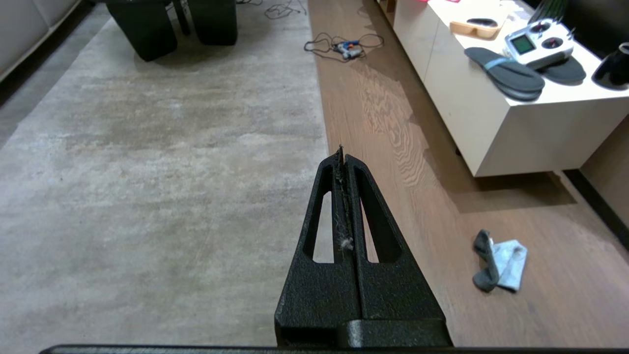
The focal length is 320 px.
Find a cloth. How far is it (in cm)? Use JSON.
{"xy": [503, 254], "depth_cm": 92.7}
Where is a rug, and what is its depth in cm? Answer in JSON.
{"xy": [162, 155], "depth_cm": 131.9}
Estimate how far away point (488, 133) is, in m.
0.96
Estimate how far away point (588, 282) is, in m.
0.92
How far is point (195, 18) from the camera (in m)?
1.81
